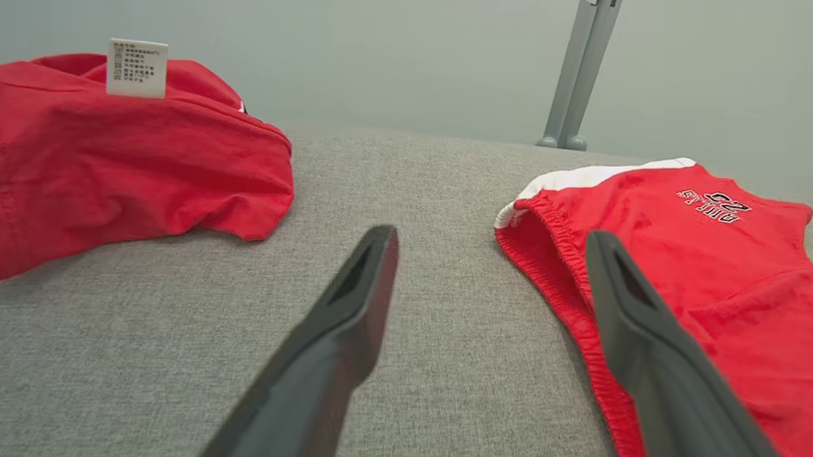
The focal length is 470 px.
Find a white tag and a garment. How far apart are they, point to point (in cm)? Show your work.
White tag: pixel (135, 56), depth ≈ 21.9 cm
Garment: pixel (75, 167), depth ≈ 22.0 cm
Difference across the image ≈ 6.1 cm
Depth difference = 22.0 - 21.9 = 0.1 cm
Distance = √(difference across the image² + depth difference²) = √(6.1² + 0.1²) = 6.1 cm
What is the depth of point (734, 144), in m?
0.876
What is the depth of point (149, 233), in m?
0.257
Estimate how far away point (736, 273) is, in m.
0.305
